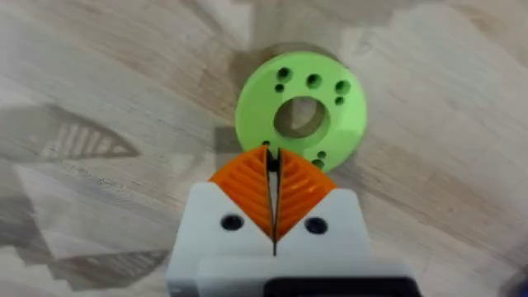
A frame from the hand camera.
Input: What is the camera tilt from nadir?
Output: About 28 deg.
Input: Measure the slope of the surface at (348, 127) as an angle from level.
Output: About 9 deg.
